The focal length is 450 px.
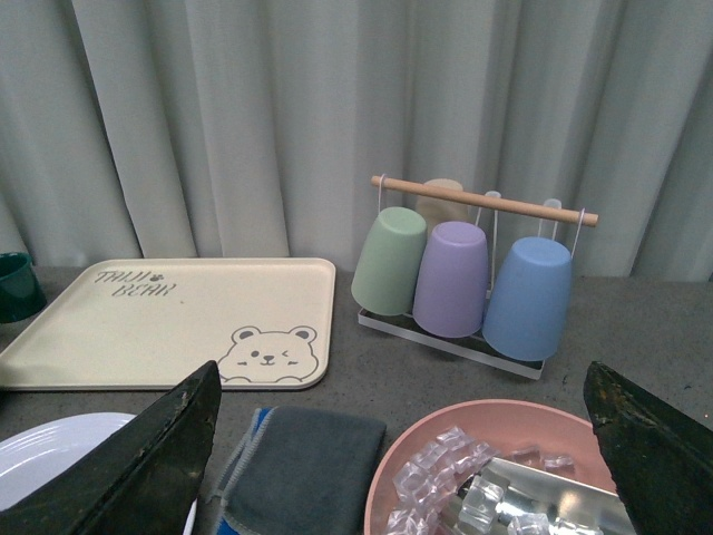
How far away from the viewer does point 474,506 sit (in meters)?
0.284

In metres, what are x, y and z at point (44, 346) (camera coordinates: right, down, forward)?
(-0.388, 0.091, 0.544)

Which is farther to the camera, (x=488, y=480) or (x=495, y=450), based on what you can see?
(x=495, y=450)

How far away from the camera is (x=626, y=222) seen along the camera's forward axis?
0.640 m

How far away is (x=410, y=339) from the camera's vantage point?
54.8 centimetres

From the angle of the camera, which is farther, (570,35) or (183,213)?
(183,213)

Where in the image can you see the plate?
[68,457]

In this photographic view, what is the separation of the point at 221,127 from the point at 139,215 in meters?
0.191

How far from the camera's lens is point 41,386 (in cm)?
48.1

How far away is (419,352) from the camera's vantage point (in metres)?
0.529

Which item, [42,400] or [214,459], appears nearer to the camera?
[214,459]

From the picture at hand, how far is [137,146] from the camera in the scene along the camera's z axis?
577 millimetres

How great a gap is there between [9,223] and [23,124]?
19.0cm

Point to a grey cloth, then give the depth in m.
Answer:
(306, 461), 0.382 m

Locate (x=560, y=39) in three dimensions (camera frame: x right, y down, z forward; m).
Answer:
(0.245, -0.281, 0.528)

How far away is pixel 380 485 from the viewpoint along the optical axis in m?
0.285

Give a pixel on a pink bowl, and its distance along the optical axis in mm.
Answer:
(515, 421), 334 mm

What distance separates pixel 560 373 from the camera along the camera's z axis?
499 mm

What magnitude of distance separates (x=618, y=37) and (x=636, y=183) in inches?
7.47
